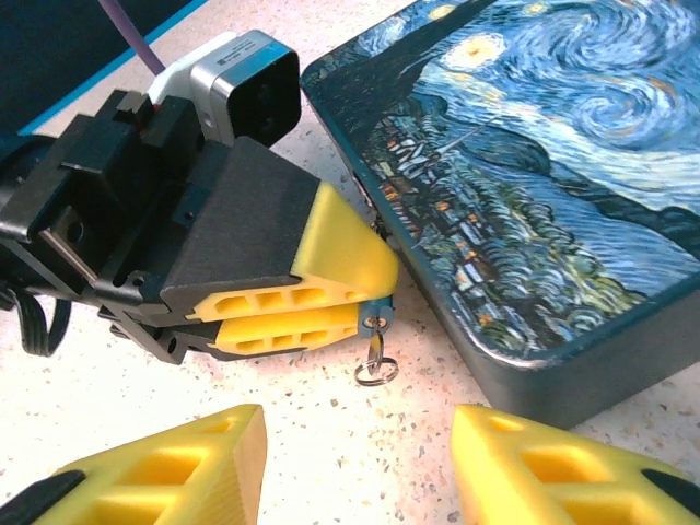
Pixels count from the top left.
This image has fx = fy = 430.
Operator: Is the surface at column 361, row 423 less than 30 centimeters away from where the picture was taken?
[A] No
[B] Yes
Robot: B
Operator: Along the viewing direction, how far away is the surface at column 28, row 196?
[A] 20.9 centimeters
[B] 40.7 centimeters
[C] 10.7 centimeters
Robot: C
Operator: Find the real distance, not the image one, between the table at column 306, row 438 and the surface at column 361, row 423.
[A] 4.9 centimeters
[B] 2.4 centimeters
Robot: B
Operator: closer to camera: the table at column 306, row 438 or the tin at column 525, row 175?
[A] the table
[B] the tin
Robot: B
